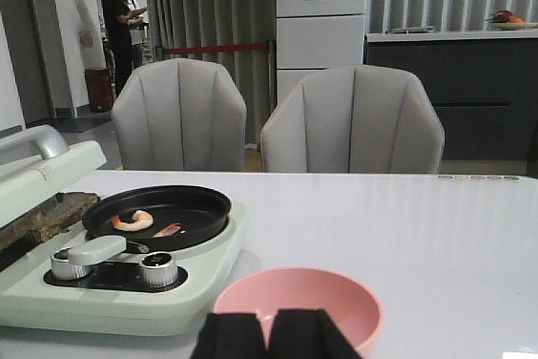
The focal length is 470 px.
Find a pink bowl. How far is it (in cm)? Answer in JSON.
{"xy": [270, 290], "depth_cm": 43.9}
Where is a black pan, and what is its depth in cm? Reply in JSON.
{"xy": [199, 209], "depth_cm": 58.5}
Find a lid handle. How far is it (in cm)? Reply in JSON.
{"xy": [45, 137], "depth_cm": 51.6}
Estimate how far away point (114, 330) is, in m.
0.406
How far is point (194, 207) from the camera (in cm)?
59.0
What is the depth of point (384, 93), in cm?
128.3
